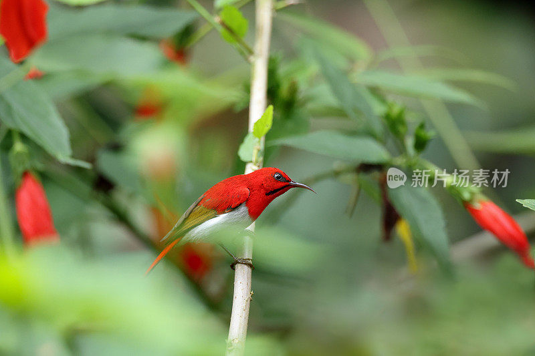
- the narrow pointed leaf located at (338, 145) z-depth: 51.5cm
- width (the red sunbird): 4.7cm
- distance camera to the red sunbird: 40.0cm
